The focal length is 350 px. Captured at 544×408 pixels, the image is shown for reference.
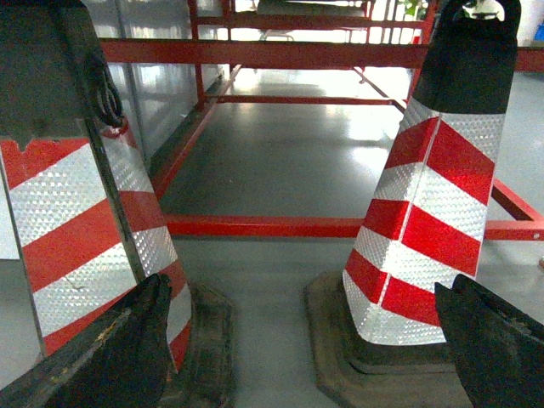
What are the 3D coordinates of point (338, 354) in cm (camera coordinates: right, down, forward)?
(11.3, 27.3, 66.1)

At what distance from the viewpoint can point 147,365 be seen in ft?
0.269

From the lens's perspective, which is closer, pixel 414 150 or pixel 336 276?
pixel 414 150

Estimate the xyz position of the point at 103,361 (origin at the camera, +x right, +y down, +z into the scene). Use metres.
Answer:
(-0.036, 0.031, 0.070)

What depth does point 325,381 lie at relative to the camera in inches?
24.27

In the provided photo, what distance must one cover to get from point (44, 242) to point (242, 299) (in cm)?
48.1

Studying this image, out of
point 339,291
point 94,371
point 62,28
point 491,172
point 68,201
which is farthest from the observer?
point 339,291

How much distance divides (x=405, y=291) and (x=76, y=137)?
507mm

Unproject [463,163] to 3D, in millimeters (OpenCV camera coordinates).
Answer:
(252, -67, 470)

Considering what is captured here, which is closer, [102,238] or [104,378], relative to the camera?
[104,378]

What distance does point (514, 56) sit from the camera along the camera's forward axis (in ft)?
1.378

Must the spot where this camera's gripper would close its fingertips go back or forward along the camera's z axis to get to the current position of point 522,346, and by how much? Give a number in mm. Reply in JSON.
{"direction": "back", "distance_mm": 28}

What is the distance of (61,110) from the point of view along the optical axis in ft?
1.134

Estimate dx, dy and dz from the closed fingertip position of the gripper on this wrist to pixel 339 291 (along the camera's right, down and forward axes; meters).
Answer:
(0.128, 0.158, 0.685)

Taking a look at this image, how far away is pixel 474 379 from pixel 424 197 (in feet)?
1.397

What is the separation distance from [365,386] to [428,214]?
33.0 cm

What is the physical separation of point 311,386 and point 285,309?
0.188 m

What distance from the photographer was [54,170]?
36.9cm

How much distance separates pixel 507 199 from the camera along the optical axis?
3.286 ft

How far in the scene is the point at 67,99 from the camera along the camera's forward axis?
34.2 cm

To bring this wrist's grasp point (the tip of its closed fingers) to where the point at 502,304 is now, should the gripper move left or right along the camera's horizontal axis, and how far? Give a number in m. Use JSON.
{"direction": "right", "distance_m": 0.043}

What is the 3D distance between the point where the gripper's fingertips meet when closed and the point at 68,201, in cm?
37.6

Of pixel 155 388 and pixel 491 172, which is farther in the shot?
pixel 491 172

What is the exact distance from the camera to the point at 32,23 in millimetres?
314

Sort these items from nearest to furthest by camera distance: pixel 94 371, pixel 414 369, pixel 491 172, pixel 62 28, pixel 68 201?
pixel 94 371, pixel 62 28, pixel 68 201, pixel 491 172, pixel 414 369

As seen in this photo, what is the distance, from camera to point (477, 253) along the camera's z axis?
53.7cm

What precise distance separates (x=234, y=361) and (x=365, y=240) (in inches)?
13.64
